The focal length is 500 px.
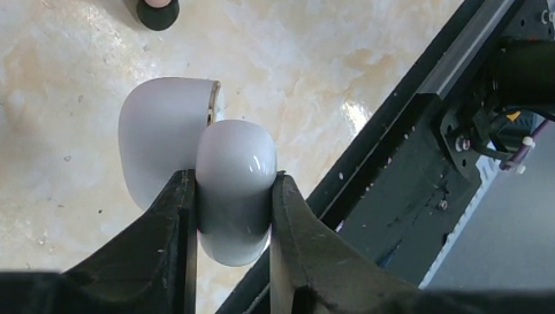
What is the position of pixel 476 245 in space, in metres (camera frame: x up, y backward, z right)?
(-0.082, -0.490, 0.184)

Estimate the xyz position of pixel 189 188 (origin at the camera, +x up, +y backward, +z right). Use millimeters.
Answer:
(-8, -128, -23)

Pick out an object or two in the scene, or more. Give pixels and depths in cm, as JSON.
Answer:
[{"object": "white case", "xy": [236, 163], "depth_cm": 12.8}]

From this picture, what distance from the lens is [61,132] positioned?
0.222m

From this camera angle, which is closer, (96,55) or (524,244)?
(96,55)

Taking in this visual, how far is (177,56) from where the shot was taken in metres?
0.254

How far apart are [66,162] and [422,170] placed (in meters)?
0.283

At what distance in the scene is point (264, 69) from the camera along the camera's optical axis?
0.963 ft

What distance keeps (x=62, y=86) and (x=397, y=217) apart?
0.276 meters

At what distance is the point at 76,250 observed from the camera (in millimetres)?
238

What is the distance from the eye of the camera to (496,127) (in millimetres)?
456

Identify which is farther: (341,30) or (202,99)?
(341,30)

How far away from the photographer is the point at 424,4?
1.264 ft

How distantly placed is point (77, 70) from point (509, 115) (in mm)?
378

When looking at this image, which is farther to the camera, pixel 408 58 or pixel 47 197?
pixel 408 58

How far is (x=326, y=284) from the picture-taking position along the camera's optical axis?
0.253 feet

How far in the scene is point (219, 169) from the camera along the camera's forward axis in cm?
12.7

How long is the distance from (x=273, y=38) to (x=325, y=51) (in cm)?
4.5
